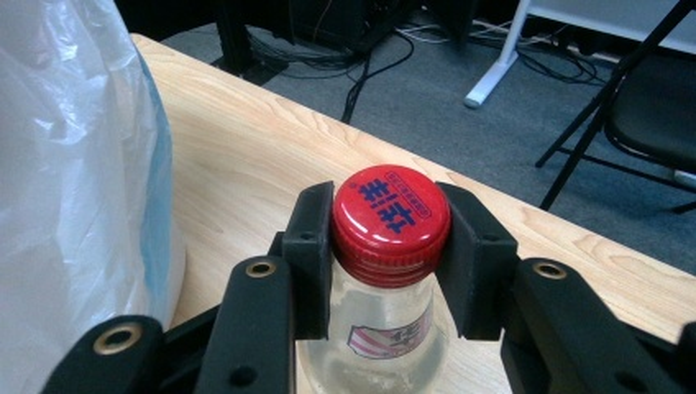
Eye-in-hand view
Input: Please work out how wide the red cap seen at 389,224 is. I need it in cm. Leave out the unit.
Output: 2.8
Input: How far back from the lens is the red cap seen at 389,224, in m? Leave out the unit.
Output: 0.083
